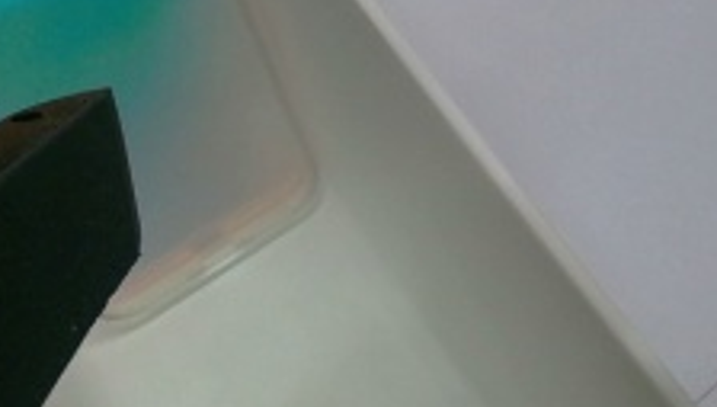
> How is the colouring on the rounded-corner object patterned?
A gradient, teal fading to grey
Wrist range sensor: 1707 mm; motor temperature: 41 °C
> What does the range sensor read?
1707 mm
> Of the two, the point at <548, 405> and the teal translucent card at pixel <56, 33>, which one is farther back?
My answer is the teal translucent card at pixel <56, 33>.
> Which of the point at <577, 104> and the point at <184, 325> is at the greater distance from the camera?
The point at <577, 104>, it's more distant.
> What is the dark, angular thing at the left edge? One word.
Gripper
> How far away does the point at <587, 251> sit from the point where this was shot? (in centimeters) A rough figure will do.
21 cm.
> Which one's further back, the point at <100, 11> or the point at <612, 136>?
The more distant is the point at <612, 136>.
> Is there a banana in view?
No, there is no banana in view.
